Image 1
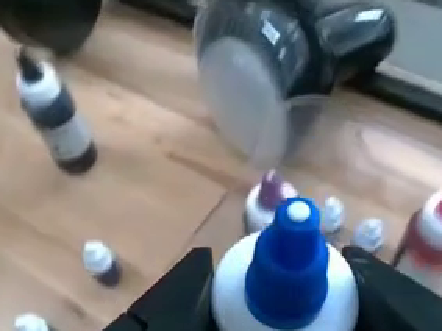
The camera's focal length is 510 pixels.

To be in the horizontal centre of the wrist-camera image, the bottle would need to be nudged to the right.
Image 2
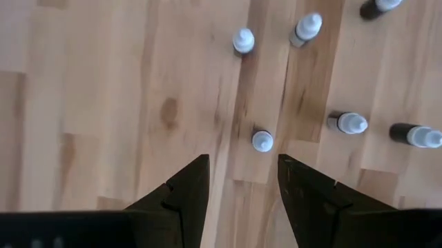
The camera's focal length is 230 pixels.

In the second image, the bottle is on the right.
